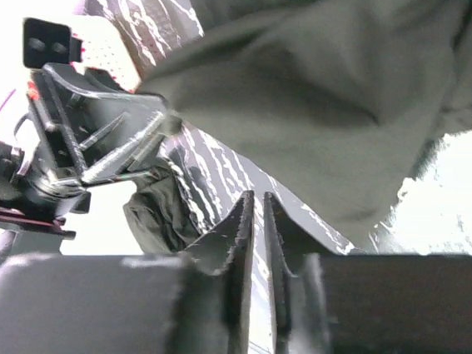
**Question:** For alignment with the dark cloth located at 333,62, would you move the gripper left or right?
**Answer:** right

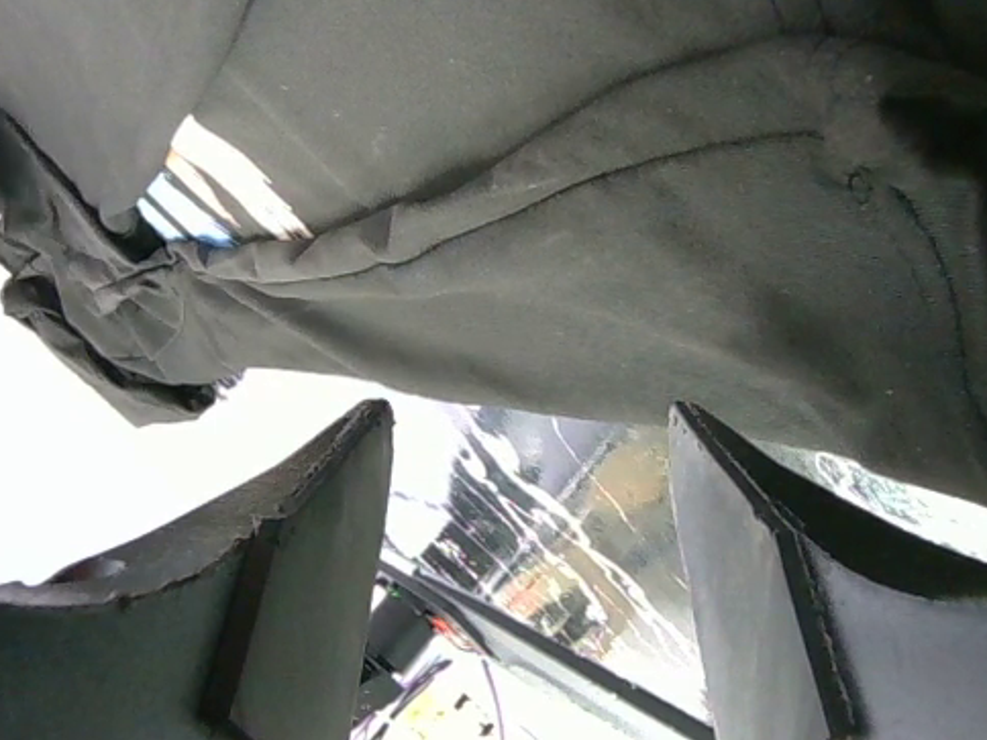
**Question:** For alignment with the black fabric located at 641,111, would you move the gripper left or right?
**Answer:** right

